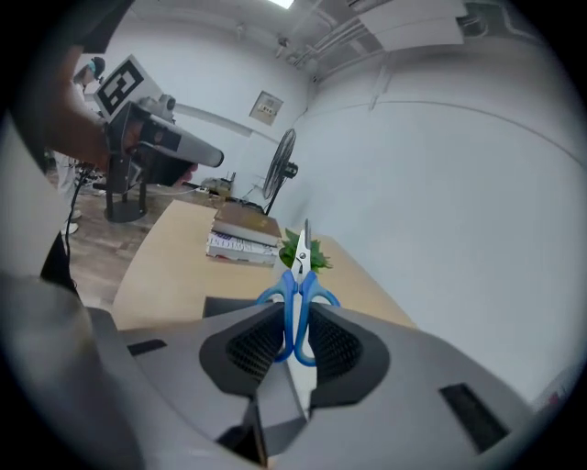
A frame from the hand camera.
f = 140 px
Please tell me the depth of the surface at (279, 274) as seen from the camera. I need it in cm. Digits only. 32.7
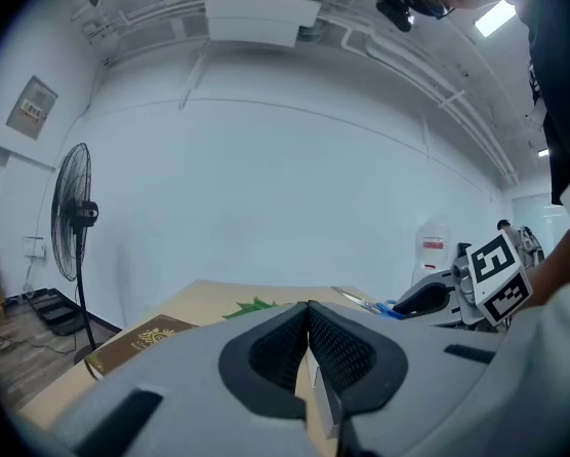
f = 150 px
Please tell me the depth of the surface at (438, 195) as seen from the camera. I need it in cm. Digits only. 120.4
